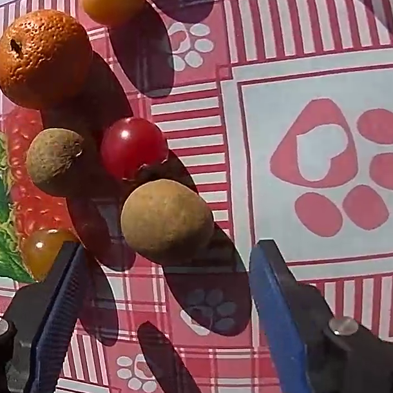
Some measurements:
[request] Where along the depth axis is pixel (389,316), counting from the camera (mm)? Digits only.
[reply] 121
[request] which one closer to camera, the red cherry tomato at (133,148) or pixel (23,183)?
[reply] red cherry tomato at (133,148)
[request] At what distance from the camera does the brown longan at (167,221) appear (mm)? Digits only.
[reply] 113
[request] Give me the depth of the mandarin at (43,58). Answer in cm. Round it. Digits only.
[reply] 11
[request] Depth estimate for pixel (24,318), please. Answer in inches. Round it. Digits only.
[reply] 3
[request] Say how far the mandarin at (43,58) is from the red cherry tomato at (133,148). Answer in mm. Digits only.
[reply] 42
